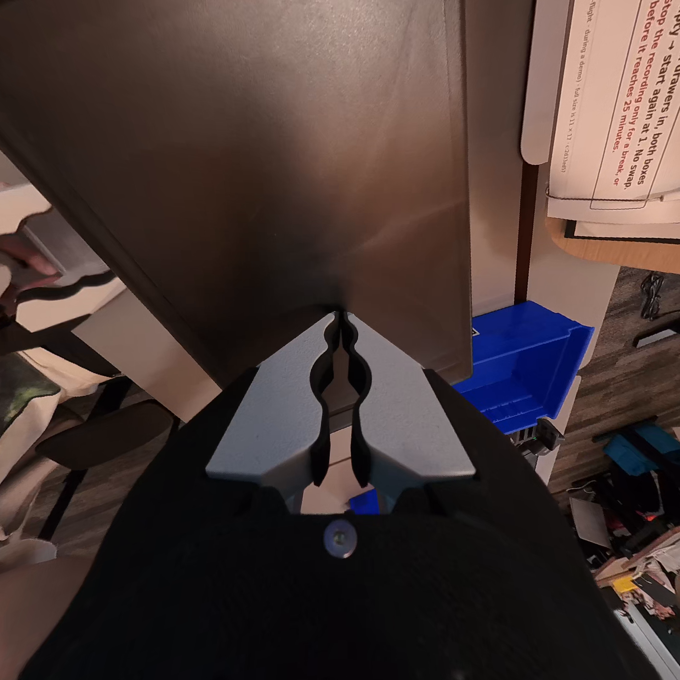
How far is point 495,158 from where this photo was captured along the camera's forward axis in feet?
1.070

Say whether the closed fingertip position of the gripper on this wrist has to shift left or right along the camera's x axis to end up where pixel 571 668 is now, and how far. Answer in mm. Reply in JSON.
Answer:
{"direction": "right", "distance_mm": 30}

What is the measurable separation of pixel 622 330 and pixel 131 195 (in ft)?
7.908

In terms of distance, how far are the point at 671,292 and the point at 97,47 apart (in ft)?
8.058

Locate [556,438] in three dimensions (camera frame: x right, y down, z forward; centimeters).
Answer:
(46.4, 21.0, 61.0)

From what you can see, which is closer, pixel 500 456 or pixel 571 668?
pixel 571 668

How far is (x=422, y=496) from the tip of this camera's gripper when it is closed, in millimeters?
106

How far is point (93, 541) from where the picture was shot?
2.030 metres

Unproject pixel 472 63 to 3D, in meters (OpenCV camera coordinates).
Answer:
(0.127, -0.263, 0.271)

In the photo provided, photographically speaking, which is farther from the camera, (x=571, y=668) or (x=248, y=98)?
(x=248, y=98)

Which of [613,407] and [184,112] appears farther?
[613,407]

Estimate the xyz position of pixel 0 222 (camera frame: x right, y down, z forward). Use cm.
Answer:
(-20.9, -7.2, 17.6)

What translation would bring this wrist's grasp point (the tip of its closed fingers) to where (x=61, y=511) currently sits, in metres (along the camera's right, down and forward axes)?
(-0.660, 0.422, 0.525)

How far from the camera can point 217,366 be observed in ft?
0.525

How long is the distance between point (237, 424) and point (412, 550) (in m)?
0.050

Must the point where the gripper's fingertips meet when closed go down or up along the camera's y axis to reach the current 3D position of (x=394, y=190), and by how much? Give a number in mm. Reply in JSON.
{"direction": "up", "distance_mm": 51}

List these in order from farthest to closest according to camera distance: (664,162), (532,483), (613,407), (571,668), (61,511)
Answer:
(613,407), (61,511), (664,162), (532,483), (571,668)

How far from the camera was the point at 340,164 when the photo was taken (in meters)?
0.114

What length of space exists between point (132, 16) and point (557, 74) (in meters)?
0.384

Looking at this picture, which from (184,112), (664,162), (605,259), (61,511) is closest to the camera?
(184,112)

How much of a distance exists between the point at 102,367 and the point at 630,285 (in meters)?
2.227

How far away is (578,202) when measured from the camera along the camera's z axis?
0.804ft

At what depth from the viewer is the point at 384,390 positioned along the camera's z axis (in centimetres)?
8.6

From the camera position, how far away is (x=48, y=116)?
0.089m

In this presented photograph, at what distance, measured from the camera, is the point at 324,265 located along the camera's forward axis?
5.41 inches

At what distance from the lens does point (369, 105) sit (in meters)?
0.105

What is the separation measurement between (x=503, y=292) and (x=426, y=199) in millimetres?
383
